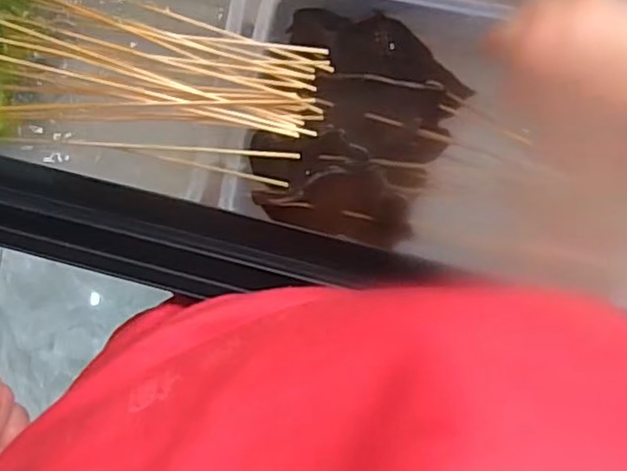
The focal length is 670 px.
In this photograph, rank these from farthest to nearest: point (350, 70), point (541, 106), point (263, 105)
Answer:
1. point (350, 70)
2. point (263, 105)
3. point (541, 106)

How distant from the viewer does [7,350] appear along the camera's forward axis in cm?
122.1

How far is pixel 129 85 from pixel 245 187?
10.0 cm

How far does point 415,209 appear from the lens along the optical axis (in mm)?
463

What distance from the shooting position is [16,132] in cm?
44.1

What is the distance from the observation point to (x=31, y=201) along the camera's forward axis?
0.392 meters

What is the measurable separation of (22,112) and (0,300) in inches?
35.05

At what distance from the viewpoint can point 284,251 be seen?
446 mm

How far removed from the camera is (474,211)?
0.459 m

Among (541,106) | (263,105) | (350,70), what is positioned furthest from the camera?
(350,70)

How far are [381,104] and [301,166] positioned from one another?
0.066 meters

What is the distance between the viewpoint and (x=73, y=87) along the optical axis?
1.370 ft

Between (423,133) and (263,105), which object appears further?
(423,133)

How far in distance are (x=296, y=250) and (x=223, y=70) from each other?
0.130 m

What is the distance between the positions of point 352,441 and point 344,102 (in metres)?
0.306

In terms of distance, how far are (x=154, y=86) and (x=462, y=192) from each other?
213 millimetres

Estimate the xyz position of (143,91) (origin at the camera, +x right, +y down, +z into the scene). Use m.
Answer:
(-0.109, -0.092, 0.409)

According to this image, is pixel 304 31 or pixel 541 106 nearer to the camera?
pixel 541 106

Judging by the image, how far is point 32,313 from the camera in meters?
1.225

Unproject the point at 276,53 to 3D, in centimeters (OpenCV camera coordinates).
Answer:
(-2.3, -11.2, 40.1)

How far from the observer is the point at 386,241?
0.449 meters

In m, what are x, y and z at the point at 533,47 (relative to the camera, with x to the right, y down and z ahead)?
(0.089, -0.079, 0.287)
